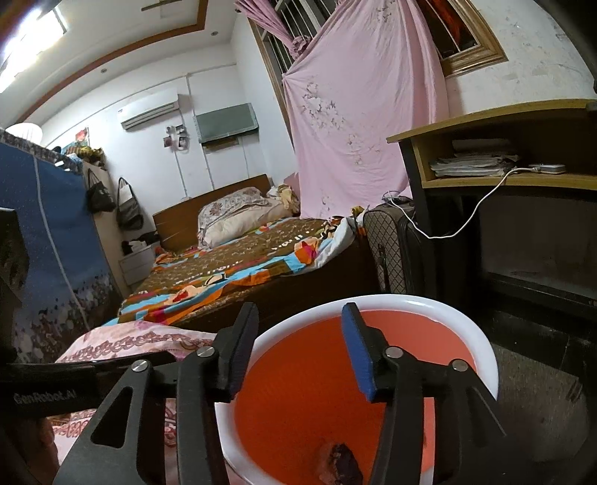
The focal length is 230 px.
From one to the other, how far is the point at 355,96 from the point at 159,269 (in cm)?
185.1

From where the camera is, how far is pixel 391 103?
80.3cm

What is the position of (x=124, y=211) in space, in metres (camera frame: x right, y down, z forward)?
(-1.927, -0.418, 2.020)

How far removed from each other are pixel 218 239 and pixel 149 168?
136.3 centimetres

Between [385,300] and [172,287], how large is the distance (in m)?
0.99

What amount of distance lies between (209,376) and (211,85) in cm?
321.5

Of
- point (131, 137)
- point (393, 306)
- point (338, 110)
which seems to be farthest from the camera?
point (131, 137)

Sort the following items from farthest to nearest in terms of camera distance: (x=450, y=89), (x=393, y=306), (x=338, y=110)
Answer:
1. (x=338, y=110)
2. (x=450, y=89)
3. (x=393, y=306)

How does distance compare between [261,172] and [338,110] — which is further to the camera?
[261,172]

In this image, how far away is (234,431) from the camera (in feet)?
0.49

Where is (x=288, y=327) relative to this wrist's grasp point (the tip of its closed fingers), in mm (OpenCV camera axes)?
(-12, 68, 166)

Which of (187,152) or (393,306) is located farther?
(187,152)

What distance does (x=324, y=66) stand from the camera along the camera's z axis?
41.85 inches

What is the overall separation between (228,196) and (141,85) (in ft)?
6.87

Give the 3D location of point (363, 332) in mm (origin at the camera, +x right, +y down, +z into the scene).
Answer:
(28, 35, 89)

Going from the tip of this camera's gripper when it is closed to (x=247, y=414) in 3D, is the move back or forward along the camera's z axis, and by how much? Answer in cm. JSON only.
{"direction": "forward", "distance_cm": 6.0}

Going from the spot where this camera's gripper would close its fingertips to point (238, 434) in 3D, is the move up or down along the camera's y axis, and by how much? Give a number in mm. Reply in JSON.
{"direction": "down", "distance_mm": 127}

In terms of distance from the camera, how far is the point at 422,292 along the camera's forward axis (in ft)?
2.12

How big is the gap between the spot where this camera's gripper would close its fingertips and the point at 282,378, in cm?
18.3

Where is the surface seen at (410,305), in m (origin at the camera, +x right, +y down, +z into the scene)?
(0.144, 0.071, 0.259)

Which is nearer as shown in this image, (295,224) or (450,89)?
(450,89)

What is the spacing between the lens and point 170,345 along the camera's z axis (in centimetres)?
24.3

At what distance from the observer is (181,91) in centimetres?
210.6

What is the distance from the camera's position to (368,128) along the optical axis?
1.00m

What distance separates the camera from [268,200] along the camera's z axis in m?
2.18

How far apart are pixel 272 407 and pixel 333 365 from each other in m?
0.11

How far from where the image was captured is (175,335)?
0.28 meters
